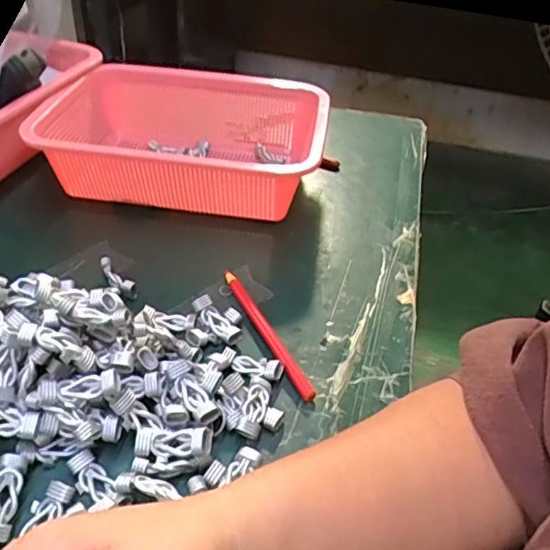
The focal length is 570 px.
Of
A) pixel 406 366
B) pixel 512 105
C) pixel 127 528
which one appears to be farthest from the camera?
pixel 512 105

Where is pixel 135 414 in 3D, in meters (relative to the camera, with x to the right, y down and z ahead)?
(-0.084, 0.084, 0.339)

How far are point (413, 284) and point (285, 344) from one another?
5.20 inches

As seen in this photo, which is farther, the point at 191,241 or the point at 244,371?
the point at 191,241

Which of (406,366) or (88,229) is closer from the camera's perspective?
(406,366)

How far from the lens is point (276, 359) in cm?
39.4

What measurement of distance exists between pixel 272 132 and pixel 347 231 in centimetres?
15.7

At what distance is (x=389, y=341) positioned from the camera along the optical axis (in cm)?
42.2

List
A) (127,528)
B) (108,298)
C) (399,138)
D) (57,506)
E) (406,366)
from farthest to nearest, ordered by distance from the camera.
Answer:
1. (399,138)
2. (406,366)
3. (108,298)
4. (57,506)
5. (127,528)

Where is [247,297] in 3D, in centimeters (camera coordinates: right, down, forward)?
(-2.1, 1.7, 43.9)

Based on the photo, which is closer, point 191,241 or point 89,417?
point 89,417

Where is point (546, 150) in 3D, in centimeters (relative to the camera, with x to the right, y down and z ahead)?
(106.4, -48.8, 221.8)

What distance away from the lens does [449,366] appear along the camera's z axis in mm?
1381

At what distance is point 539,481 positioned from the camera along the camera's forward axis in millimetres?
271

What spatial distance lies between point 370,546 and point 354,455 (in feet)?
0.13

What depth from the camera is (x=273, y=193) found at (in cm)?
48.9

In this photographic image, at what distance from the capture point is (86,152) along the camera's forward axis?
19.19 inches

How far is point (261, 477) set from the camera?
0.819 feet

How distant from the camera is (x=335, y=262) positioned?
0.49 metres

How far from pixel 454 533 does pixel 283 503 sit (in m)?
0.09

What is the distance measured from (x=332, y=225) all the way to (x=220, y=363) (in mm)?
208

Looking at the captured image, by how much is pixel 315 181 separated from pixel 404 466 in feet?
1.18

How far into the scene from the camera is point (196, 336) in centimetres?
40.1
